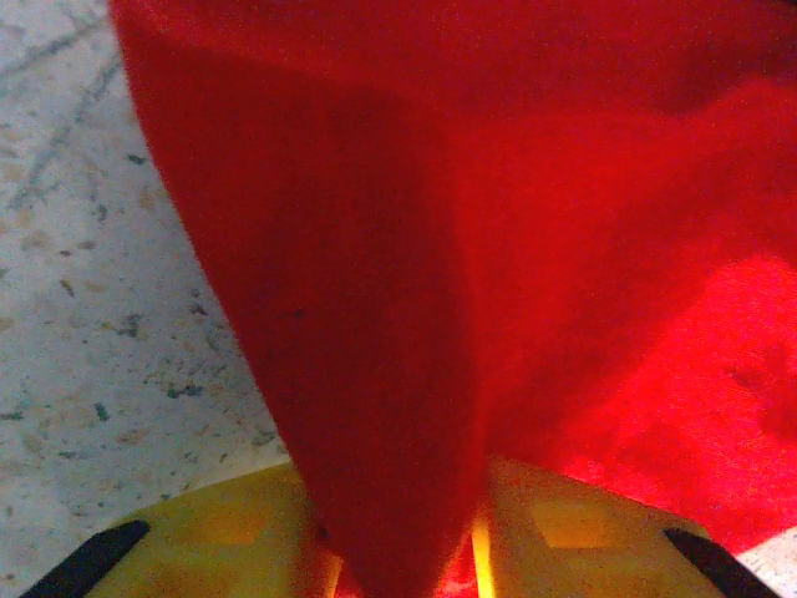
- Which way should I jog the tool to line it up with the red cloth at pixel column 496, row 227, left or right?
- Right
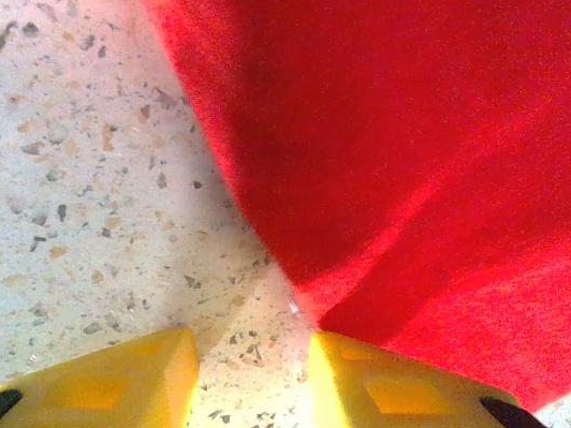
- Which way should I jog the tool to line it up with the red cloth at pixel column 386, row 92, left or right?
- Right
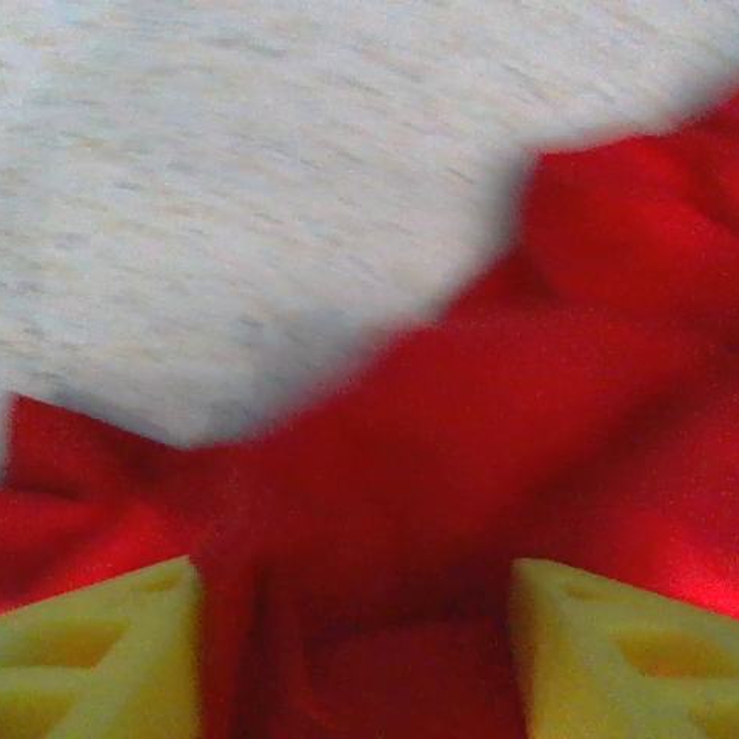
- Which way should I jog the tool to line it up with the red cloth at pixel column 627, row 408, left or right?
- Right
